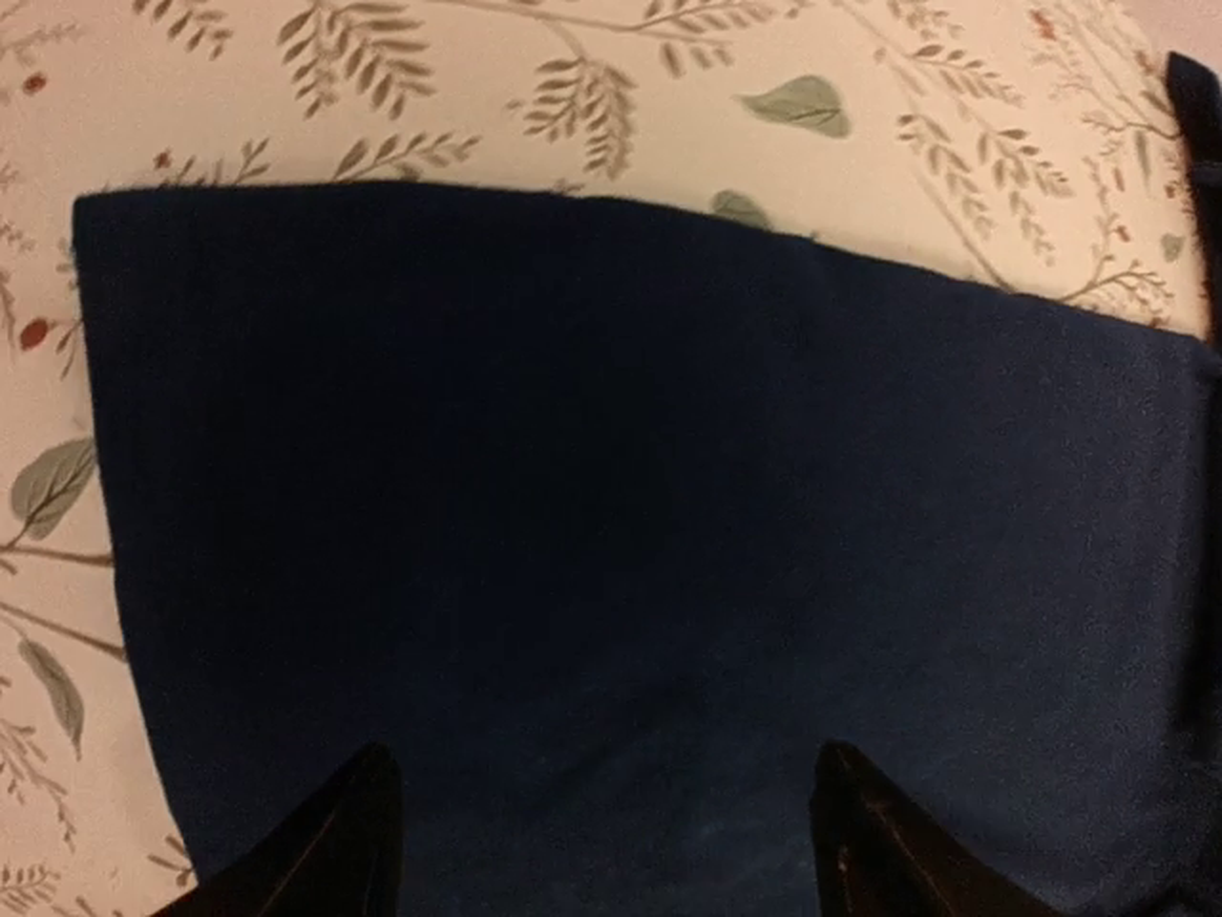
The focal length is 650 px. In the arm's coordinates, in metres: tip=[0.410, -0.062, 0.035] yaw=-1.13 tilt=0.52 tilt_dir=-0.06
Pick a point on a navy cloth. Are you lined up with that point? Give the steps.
Navy cloth: pixel (592, 505)
Going straight down, the gripper lands at: (566, 707)
Gap right in the image ≈ 0.006 m
Gap up in the image ≈ 0.041 m
Image right, in the arm's axes = (cos(yaw), sin(yaw)) = (cos(-1.13), sin(-1.13)) = (0.427, -0.904)
Image up, in the arm's axes = (-sin(yaw), cos(yaw)) = (0.904, 0.427)
Move = gap right · image right + gap up · image up = 0.006 · (0.427, -0.904) + 0.041 · (0.904, 0.427) = (0.040, 0.012) m
Target = tip + move = (0.410, -0.062) + (0.040, 0.012) = (0.450, -0.050) m
Distance to move = √(0.040² + 0.012²) = 0.042 m
Lined up (within 0.02 m)? 0.042 ≥ 0.02, so no
